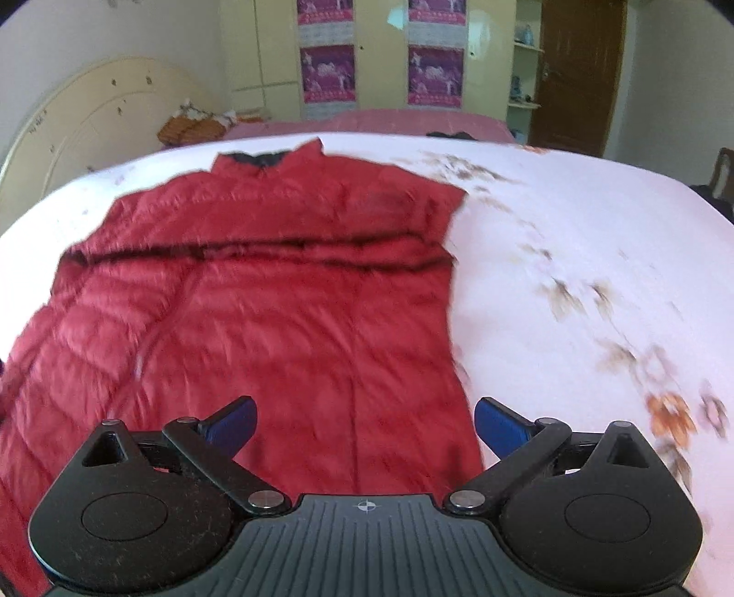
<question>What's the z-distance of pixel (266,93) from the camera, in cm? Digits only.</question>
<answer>205.3</answer>
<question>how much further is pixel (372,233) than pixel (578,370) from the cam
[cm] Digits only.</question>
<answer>8.5</answer>
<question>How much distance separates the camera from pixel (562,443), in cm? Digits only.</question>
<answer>7.4</answer>
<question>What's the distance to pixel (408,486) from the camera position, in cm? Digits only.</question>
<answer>16.4</answer>
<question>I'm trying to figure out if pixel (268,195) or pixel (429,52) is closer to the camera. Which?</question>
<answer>pixel (268,195)</answer>
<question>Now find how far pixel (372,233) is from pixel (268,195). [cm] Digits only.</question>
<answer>17.4</answer>
